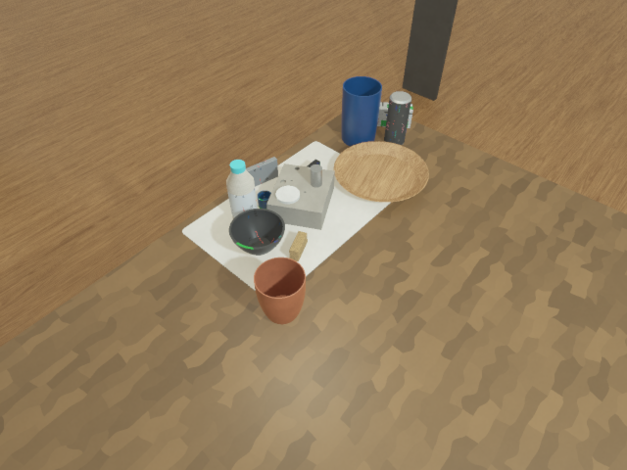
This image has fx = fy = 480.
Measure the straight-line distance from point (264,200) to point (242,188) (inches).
3.7

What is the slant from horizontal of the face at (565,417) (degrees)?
0

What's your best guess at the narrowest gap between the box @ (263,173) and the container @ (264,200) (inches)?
1.9

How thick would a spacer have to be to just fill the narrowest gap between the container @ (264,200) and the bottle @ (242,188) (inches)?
0.4

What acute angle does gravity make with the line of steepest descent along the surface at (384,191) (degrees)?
90

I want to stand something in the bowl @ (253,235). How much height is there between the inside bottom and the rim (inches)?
2.0

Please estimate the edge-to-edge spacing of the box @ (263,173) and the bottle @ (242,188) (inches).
2.3

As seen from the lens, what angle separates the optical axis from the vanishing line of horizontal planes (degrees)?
47

